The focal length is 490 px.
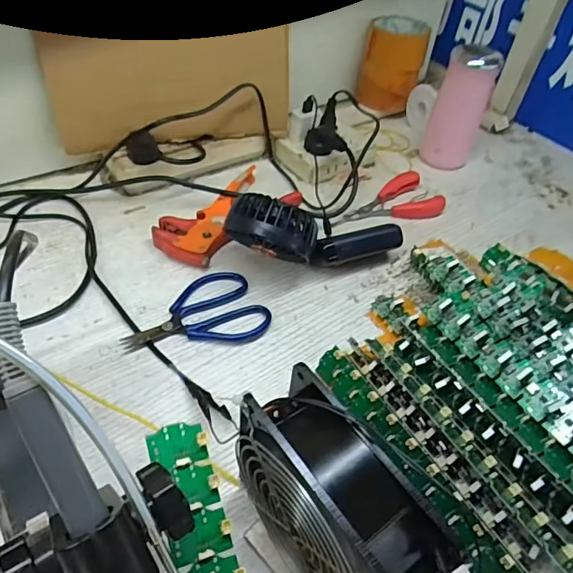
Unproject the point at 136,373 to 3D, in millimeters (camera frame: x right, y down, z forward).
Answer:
(-122, 71, 392)

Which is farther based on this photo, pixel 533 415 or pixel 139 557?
pixel 533 415

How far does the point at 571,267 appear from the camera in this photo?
529 mm

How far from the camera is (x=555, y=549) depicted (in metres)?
0.30

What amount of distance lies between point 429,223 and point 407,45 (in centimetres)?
26.2

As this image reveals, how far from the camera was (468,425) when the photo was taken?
36.0cm

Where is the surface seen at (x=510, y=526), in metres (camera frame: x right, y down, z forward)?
(0.144, 0.155, 0.312)

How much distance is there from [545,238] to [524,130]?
24.8 centimetres

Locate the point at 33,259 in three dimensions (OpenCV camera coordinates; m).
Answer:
(-0.244, -0.026, 0.467)

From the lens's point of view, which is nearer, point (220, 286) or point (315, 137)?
point (220, 286)

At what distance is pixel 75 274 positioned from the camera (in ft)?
1.50

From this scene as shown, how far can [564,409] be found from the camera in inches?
13.62

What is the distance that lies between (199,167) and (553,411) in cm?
43.0

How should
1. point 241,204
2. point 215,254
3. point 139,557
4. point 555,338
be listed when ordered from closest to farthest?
point 139,557, point 555,338, point 241,204, point 215,254

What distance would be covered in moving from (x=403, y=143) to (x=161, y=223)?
360 mm

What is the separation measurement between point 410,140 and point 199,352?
1.434 ft

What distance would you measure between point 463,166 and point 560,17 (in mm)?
222

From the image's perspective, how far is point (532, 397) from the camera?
0.36 metres

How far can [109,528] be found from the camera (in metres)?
0.17

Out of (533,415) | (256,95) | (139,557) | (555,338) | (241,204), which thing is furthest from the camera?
(256,95)

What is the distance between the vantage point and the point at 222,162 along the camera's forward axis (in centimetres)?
58.9

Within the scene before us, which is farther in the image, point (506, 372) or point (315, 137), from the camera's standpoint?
point (315, 137)

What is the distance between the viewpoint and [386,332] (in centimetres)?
44.5
